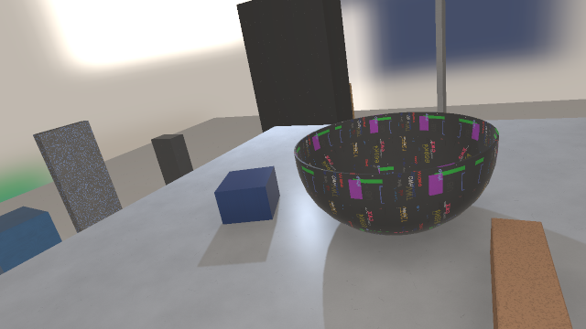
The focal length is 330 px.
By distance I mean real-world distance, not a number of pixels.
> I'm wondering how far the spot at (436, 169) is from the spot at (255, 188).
205 millimetres
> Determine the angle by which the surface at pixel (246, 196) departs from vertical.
0°
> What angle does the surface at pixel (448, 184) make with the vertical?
5°
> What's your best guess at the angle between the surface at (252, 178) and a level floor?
0°
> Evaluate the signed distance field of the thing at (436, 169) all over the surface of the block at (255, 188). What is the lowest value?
48 millimetres
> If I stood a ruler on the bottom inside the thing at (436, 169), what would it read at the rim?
84 millimetres
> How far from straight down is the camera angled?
70°
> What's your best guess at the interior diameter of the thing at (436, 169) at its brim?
187 millimetres
